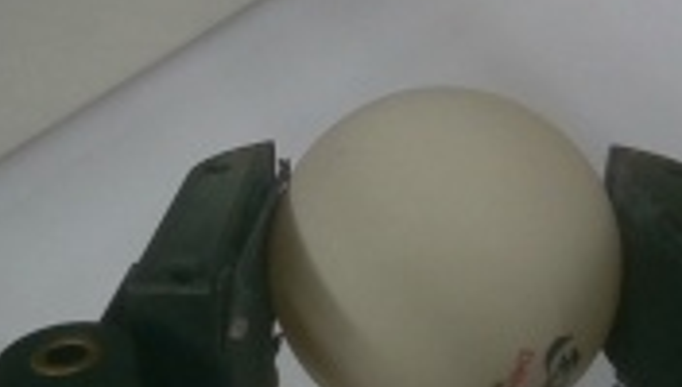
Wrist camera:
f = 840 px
Report the depth value at the surface at (381, 71). Measure in centimetres.
Answer: 31.0 cm
Is the separation between the surface at (149, 176) and the camera under 10 cm? Return a boolean.
Answer: False
Could you estimate how far the surface at (652, 13) is from the camera? Measure in centimetres.
Answer: 31.3 cm
